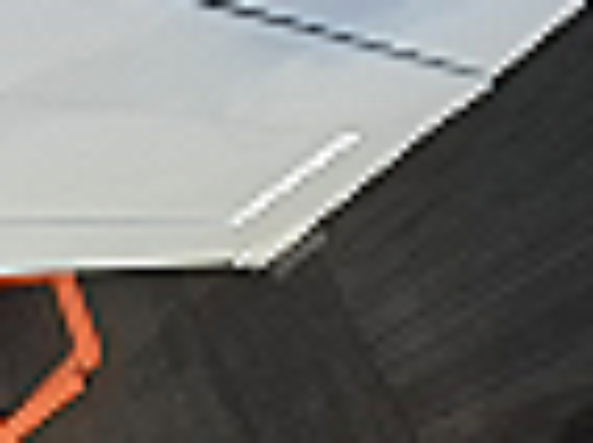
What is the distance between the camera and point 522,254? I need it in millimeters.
about 896 millimeters

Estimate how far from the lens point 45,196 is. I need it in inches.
about 25.2 inches

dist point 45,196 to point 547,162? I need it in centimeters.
about 55.2 centimeters

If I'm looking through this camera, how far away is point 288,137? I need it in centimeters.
about 75.5 centimeters

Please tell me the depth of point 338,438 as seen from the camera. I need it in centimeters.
about 102.8 centimeters

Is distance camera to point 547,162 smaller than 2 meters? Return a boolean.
true

